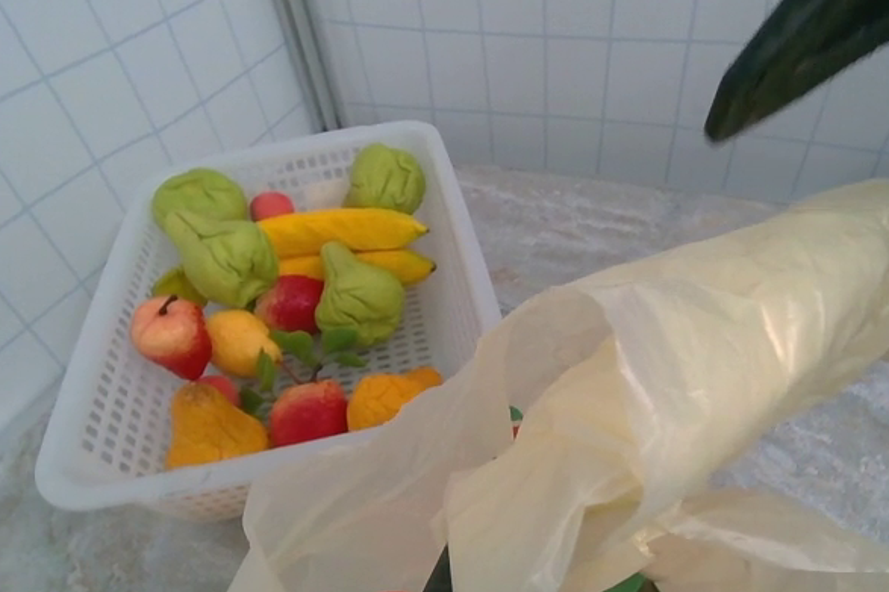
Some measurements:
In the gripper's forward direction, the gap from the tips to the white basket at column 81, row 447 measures 20.3 cm.
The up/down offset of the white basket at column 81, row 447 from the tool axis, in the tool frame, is 12.7 cm down.
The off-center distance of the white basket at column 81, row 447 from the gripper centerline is 22.5 cm left.
